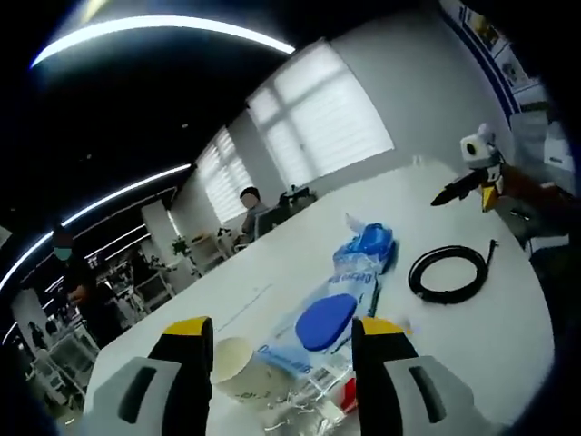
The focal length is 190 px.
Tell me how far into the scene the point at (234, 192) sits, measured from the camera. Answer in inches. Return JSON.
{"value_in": 152.7}
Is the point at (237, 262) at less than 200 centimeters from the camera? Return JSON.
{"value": true}
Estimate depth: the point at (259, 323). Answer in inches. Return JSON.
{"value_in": 13.6}
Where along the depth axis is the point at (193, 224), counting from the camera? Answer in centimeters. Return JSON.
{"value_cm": 511.8}
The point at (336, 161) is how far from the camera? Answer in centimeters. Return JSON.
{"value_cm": 233.3}
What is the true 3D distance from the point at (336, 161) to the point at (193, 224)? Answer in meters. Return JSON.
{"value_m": 4.402}
